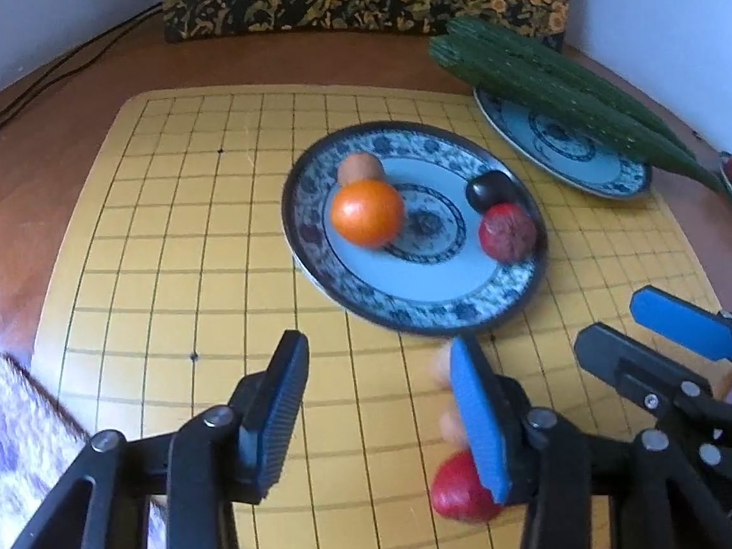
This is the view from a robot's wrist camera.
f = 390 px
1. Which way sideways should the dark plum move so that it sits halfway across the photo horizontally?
left
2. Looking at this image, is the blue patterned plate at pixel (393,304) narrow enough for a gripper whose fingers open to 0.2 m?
yes
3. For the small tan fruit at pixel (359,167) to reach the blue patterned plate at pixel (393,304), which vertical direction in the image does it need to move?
down
